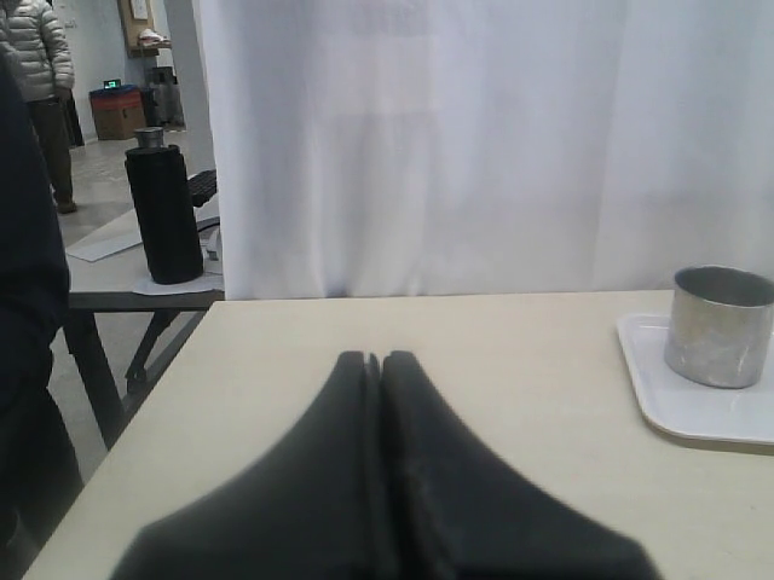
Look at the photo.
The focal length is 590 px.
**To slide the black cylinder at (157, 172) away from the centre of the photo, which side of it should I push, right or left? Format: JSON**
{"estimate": "right"}

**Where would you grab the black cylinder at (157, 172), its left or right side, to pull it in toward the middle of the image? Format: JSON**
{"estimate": "right"}

